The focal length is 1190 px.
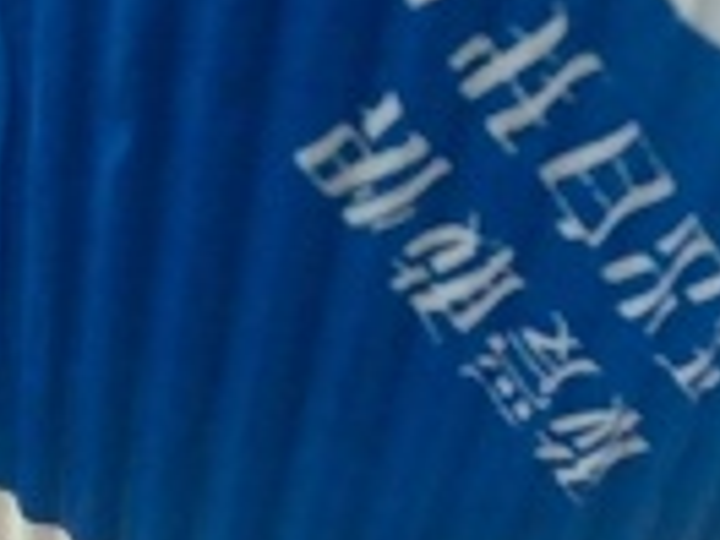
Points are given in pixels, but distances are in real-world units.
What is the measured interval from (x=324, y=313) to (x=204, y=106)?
0.040 feet

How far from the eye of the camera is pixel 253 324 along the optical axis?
6.0cm

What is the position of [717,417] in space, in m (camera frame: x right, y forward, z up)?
(0.019, 0.066, -0.008)

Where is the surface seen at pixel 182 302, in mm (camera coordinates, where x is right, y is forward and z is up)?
(-9, 60, -2)

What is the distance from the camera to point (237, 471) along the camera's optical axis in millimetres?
64

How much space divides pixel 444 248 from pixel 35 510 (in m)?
0.030

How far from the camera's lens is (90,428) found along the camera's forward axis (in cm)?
6.5

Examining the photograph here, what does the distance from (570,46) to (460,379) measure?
0.70 inches

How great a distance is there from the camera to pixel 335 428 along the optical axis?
2.46 inches

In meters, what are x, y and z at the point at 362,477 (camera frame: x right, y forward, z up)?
(0.000, 0.064, -0.011)

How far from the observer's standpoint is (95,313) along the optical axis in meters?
0.062

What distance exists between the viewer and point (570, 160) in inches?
2.23

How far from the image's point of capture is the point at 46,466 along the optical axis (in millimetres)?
68

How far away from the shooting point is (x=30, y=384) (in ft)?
0.215

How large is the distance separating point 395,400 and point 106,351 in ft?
0.051

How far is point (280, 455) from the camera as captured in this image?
64 mm
